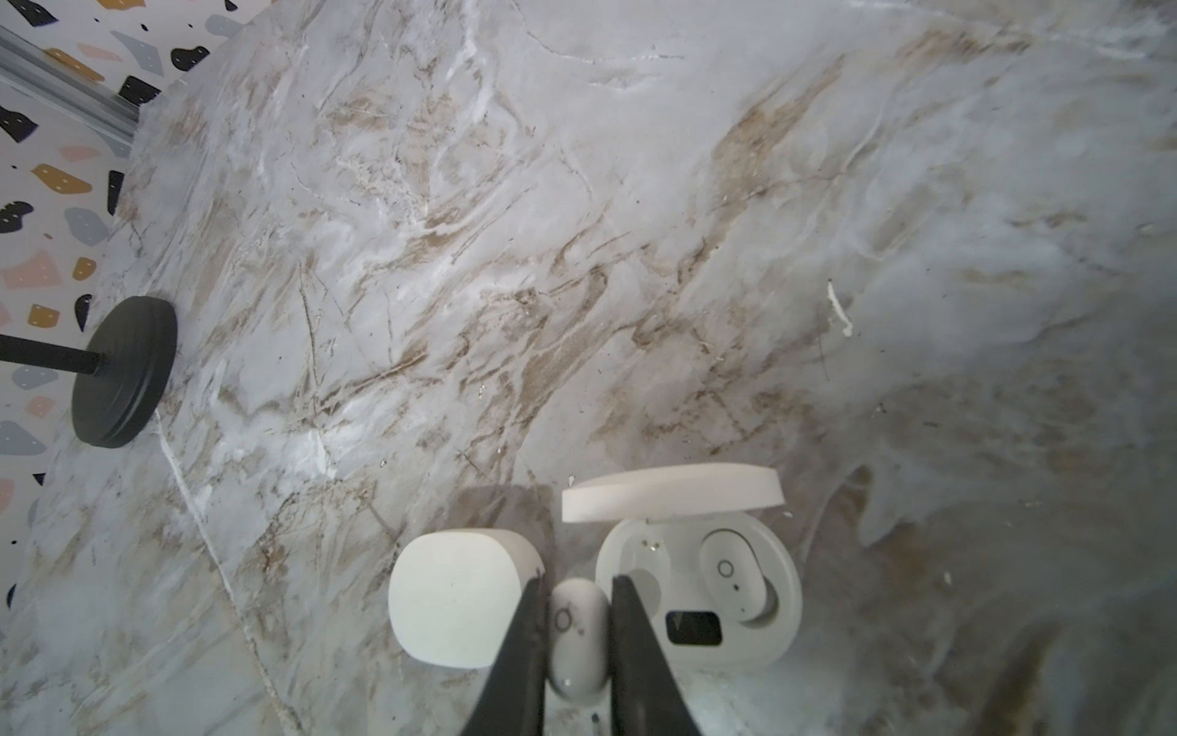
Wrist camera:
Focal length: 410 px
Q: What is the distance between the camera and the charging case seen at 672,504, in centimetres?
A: Estimated at 9.5 cm.
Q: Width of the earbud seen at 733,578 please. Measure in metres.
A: Roughly 0.016 m.
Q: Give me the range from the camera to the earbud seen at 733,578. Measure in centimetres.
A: Maybe 11.3 cm.
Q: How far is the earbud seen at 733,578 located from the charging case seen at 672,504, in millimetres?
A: Around 37 mm.
